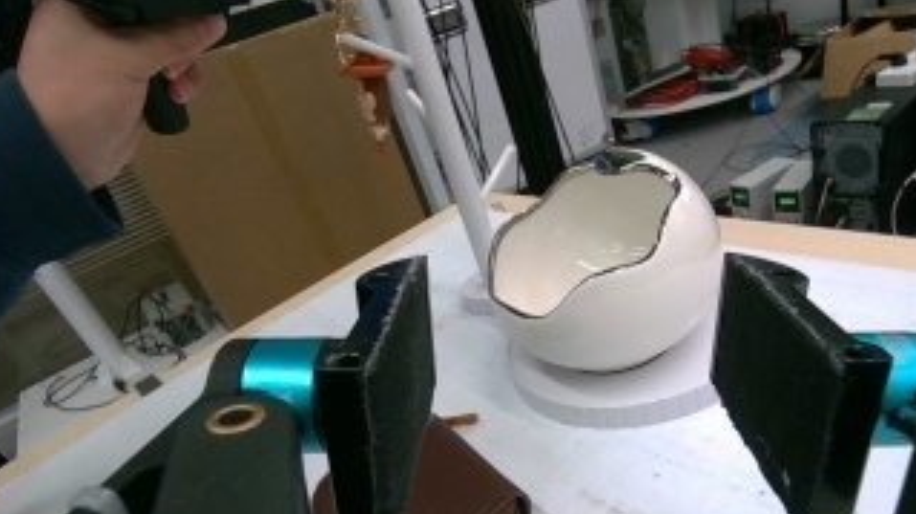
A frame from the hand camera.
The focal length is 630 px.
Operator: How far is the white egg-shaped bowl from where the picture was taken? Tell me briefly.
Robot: 0.306 m or so.
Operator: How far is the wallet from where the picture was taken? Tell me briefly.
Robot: 0.286 m or so.
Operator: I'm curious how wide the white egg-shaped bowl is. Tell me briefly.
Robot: Somewhere near 0.122 m.
